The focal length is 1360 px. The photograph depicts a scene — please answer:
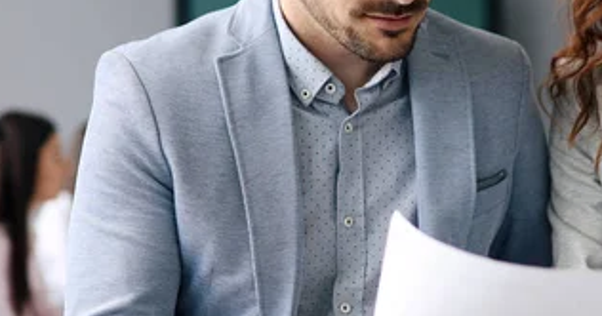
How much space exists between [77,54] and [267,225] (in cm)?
363

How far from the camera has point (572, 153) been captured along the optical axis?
1659mm

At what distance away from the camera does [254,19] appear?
1.63 metres

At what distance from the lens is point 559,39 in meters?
4.89

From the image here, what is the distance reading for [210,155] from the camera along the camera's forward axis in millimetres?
1526

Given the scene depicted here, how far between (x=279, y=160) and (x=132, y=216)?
0.17 m

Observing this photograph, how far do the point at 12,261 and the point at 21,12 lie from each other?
1668 millimetres

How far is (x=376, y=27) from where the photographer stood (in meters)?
1.50

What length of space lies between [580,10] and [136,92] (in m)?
0.58

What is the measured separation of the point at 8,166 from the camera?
3813 millimetres

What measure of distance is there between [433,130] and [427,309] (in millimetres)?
469

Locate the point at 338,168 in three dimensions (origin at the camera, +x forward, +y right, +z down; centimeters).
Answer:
(159, 4, 1)

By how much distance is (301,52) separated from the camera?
1590 millimetres

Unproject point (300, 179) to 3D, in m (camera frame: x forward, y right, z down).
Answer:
(1.54, 0.00, 0.02)

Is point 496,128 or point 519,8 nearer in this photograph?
point 496,128

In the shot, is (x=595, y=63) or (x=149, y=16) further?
(x=149, y=16)

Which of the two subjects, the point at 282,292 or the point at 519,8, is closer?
the point at 282,292

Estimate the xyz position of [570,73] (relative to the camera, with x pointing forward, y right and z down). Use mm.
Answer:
(1669, 332, -104)

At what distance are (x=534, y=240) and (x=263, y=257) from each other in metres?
0.39

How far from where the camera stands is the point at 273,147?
1.54 metres

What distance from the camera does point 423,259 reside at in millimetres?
1134
